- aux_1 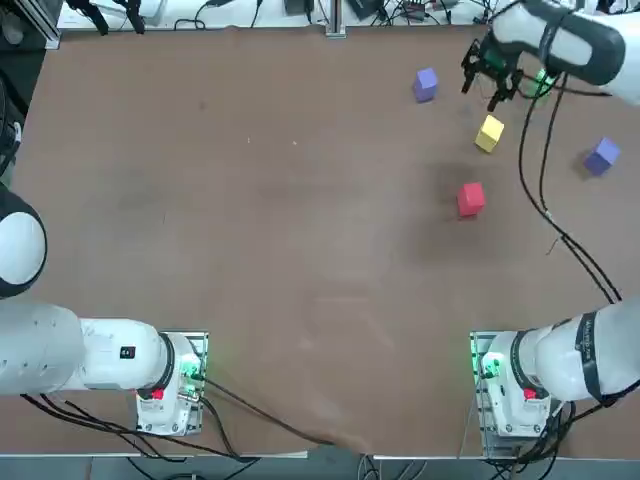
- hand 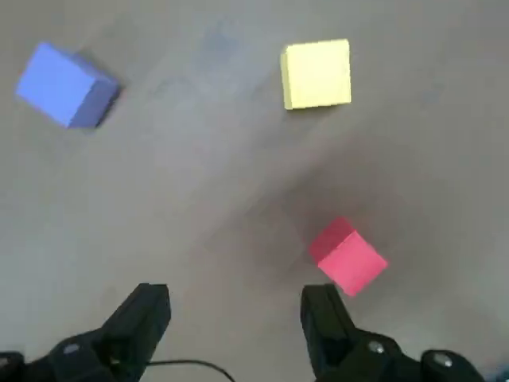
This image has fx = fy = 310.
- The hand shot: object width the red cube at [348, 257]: 8.1cm.
